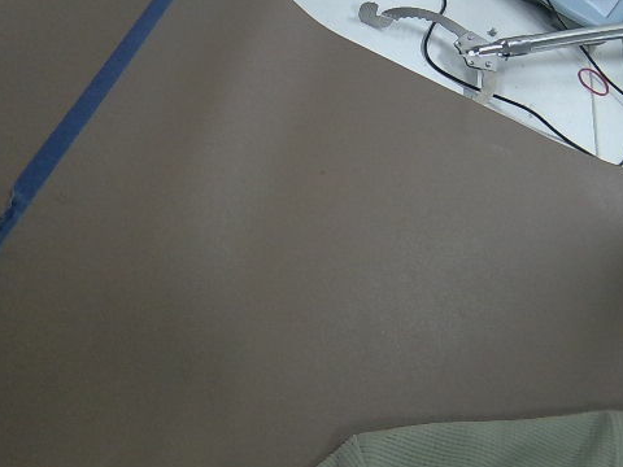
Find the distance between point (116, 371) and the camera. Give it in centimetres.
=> About 23.6cm.
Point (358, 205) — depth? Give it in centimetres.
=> About 32.1cm.
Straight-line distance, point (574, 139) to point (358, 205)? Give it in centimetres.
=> About 38.6cm.
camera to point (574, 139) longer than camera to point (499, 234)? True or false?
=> True.
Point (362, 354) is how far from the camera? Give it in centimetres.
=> About 27.7cm.
